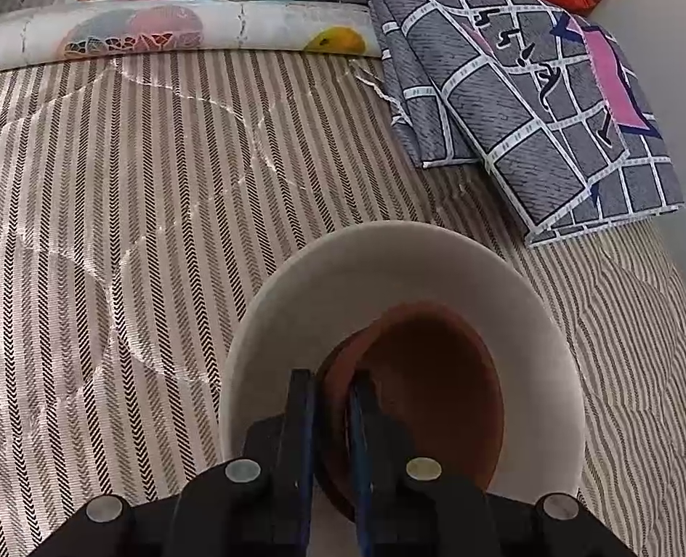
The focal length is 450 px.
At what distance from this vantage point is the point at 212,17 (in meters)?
0.20

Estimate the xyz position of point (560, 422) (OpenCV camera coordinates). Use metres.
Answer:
(0.077, 0.051, 0.139)

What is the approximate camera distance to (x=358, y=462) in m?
0.08

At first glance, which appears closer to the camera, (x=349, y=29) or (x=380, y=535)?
(x=380, y=535)

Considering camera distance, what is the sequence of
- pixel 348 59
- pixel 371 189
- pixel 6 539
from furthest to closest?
pixel 348 59 > pixel 371 189 > pixel 6 539

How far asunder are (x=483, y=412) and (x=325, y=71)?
214 mm

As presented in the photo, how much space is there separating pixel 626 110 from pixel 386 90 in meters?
0.22

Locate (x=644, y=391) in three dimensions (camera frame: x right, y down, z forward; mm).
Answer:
(199, 75, 239)

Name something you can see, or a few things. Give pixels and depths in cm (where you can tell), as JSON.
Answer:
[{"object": "small brown dish", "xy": [431, 391], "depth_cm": 13.6}, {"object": "folded checked cloth", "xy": [525, 100]}, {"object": "white patterned bowl", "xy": [394, 249], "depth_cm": 14.2}]

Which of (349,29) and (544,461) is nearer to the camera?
(544,461)

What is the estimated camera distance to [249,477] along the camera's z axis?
0.243 feet

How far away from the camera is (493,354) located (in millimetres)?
157

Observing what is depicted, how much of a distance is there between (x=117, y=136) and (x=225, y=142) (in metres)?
0.05

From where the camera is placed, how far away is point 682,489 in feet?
0.72

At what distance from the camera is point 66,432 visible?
0.13m

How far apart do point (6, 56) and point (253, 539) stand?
0.25m

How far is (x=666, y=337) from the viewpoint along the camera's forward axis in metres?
0.28

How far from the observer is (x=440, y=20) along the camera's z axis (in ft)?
0.67
